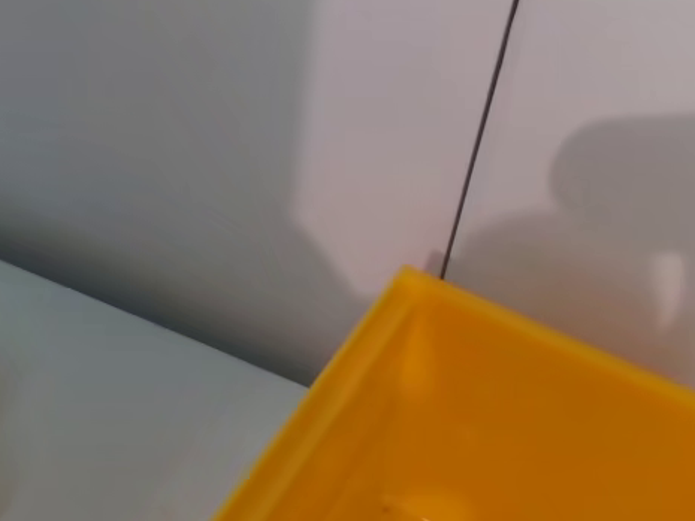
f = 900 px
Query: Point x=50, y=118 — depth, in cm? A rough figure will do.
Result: 42 cm.
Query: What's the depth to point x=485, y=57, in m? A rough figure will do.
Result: 0.32 m.
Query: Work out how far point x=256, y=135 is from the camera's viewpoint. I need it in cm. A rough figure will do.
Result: 38 cm.
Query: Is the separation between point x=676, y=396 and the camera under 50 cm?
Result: Yes.
